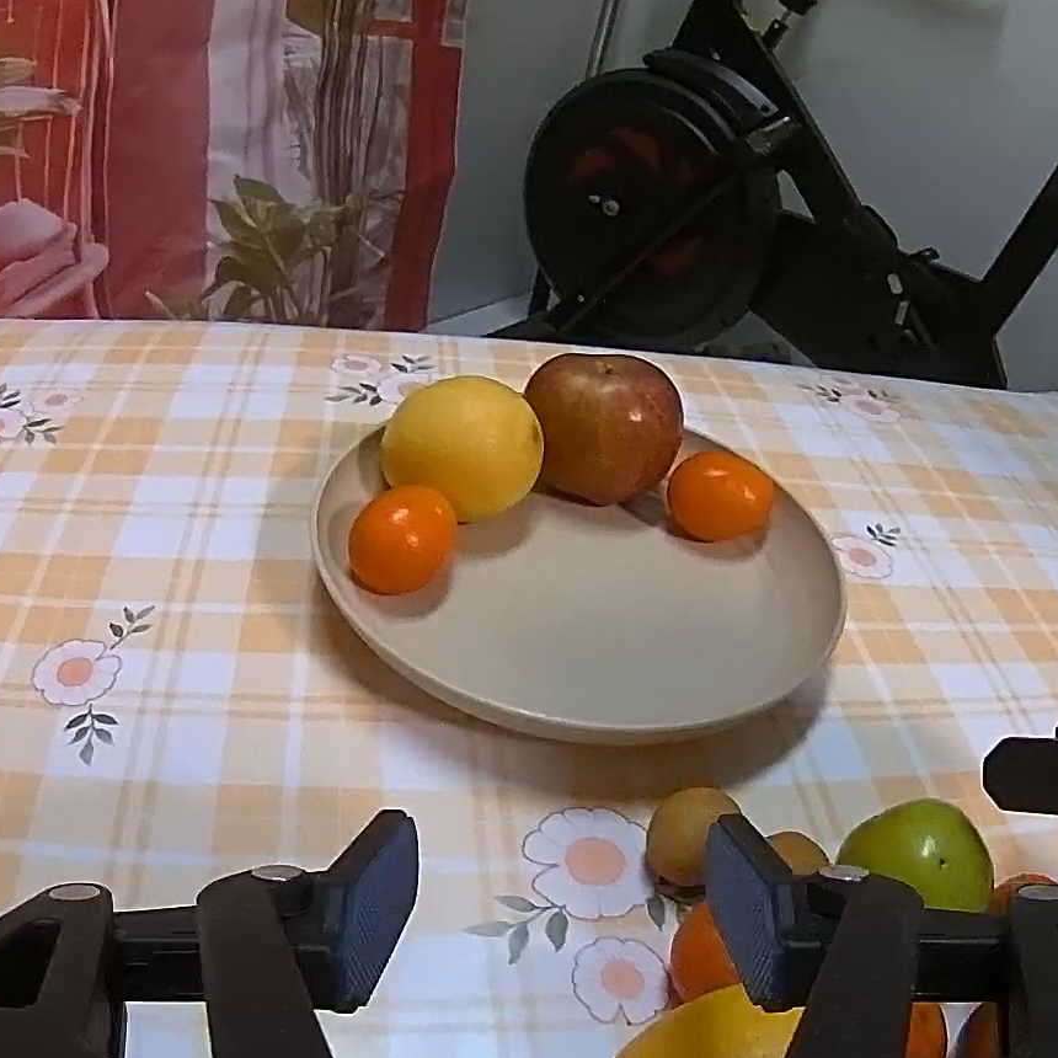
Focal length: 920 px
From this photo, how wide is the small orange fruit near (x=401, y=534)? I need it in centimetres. The breadth of the small orange fruit near (x=401, y=534) is about 3.7 centimetres.
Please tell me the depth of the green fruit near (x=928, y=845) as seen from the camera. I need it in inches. Measured from the camera, the green fruit near (x=928, y=845) is 9.0 inches away.
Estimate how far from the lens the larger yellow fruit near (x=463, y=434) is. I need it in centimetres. The depth of the larger yellow fruit near (x=463, y=434) is 32.7 centimetres.
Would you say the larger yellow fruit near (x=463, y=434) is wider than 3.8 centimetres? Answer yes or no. Yes
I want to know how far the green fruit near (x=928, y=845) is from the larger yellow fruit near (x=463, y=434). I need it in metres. As the crow flies, the green fruit near (x=928, y=845) to the larger yellow fruit near (x=463, y=434) is 0.209 metres.
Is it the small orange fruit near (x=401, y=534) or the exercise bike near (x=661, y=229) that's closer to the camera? Of the small orange fruit near (x=401, y=534) and the exercise bike near (x=661, y=229), nearest the camera position is the small orange fruit.
